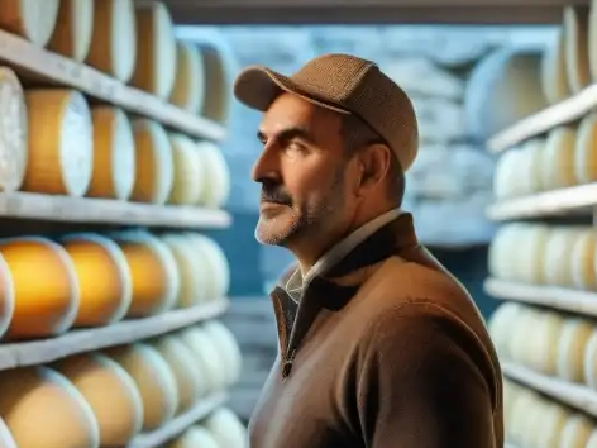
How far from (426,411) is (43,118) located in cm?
178

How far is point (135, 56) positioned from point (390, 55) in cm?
249

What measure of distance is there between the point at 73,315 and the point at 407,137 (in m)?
1.35

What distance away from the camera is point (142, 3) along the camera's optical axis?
445 cm

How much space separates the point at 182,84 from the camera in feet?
15.8

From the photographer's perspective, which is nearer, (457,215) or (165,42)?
(165,42)

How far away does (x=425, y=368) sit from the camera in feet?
6.13

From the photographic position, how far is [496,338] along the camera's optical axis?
5.64 m

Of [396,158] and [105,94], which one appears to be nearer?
[396,158]

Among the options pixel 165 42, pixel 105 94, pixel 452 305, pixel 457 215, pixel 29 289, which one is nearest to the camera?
pixel 452 305

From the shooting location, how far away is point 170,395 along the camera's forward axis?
14.0ft

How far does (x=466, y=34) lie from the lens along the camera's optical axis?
6638 millimetres

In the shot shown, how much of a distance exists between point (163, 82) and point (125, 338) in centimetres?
103

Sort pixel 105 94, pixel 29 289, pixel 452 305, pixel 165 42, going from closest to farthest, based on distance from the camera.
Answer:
1. pixel 452 305
2. pixel 29 289
3. pixel 105 94
4. pixel 165 42

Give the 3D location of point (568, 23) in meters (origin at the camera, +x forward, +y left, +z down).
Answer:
(4.85, -1.00, -0.74)

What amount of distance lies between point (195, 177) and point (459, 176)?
6.99ft

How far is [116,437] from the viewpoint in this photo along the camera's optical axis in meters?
3.72

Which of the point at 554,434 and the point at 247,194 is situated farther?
the point at 247,194

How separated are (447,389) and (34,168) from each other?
1.72m

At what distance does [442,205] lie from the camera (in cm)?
650

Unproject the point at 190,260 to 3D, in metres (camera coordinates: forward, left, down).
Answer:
(4.73, 0.39, 0.13)

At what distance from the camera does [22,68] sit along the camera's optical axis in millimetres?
3200

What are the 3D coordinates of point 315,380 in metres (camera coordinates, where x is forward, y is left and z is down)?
(2.01, -0.03, 0.24)
